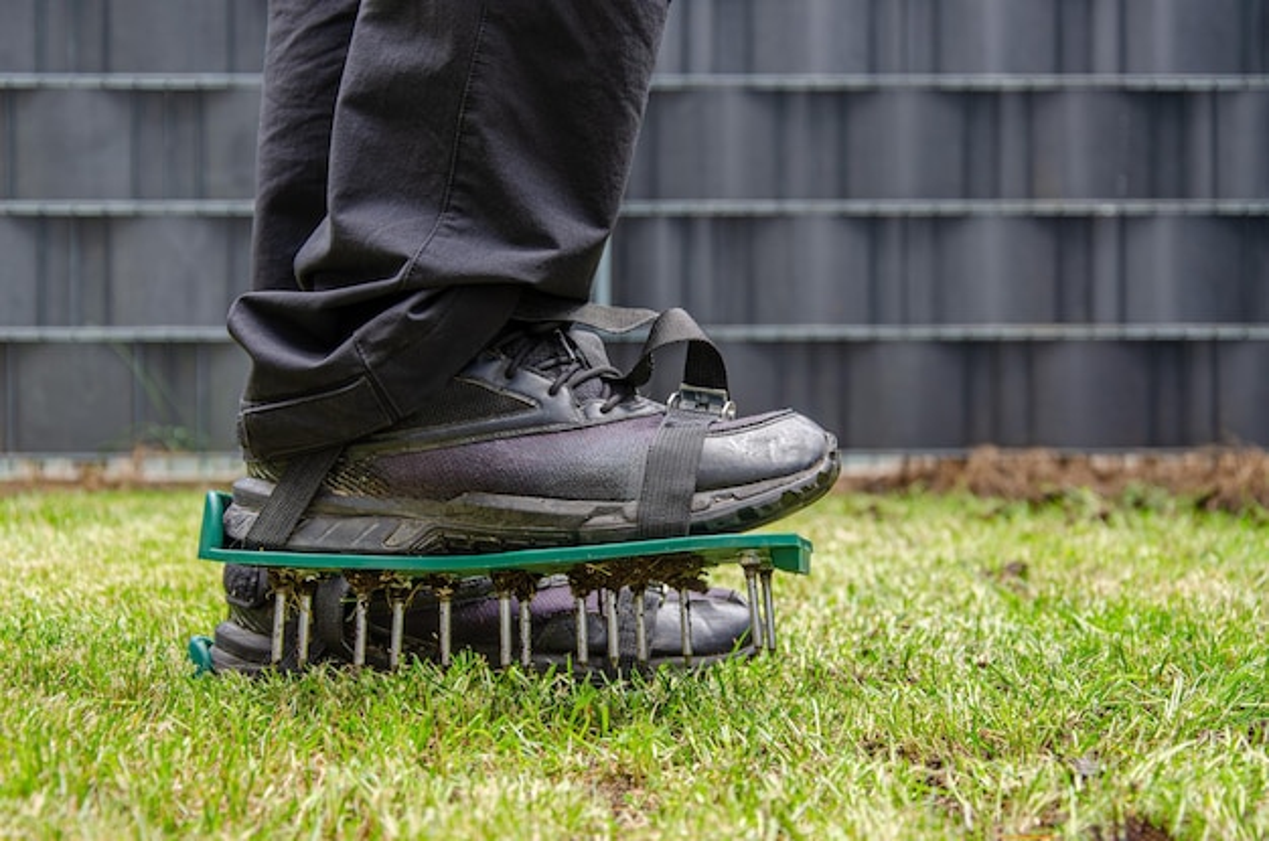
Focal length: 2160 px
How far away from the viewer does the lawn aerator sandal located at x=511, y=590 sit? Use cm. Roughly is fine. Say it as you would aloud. one hundred six centimetres
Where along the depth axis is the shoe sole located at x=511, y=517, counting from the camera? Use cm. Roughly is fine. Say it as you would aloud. one hundred six centimetres
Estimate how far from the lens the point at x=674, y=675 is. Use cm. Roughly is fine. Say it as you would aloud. one hundred eight centimetres
